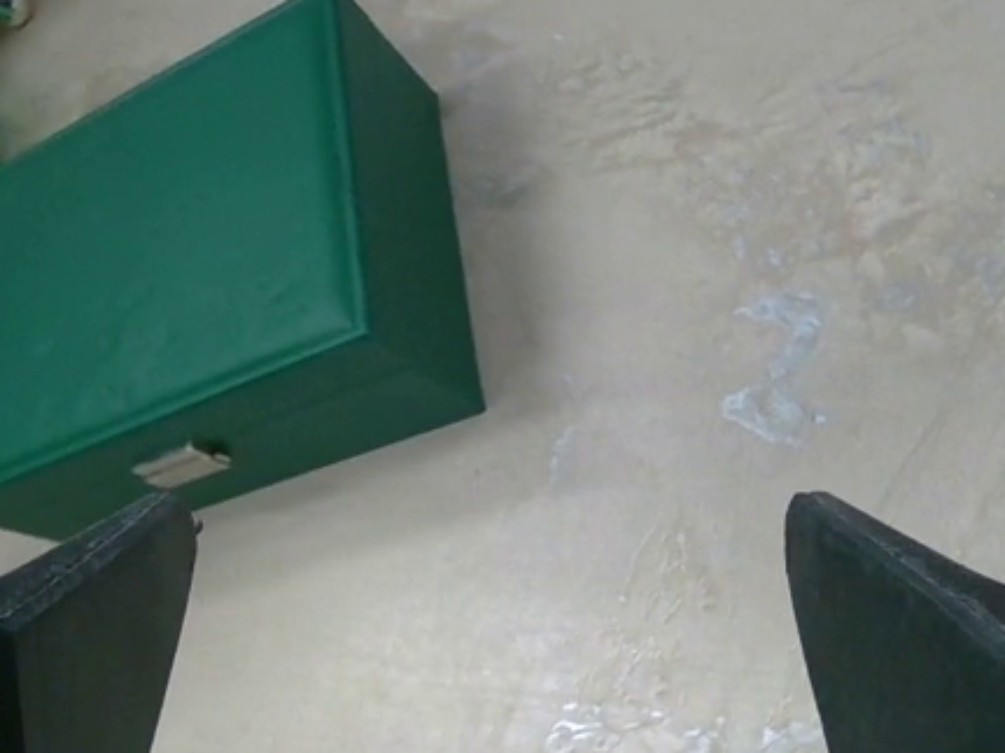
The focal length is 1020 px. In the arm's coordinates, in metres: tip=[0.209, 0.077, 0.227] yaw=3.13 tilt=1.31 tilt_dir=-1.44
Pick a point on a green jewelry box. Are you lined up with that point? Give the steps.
Green jewelry box: pixel (206, 332)
Spot straight below the gripper: (810, 676)
Gap right in the image: about -0.188 m
Gap up in the image: about 0.127 m
Image right, in the arm's axes = (cos(yaw), sin(yaw)) = (cos(3.13), sin(3.13)) = (-1.000, 0.012)
Image up, in the arm's axes = (-sin(yaw), cos(yaw)) = (-0.012, -1.000)
Move = gap right * image right + gap up * image up = -0.188 * (-1.000, 0.012) + 0.127 * (-0.012, -1.000) = (0.186, -0.129) m
New position = tip + move = (0.209, 0.077) + (0.186, -0.129) = (0.395, -0.052) m
Length of the move = sqrt(0.186^2 + (-0.129)^2) = 0.226 m
Lined up (within 0.02 m)? 0.226 >= 0.02, so no
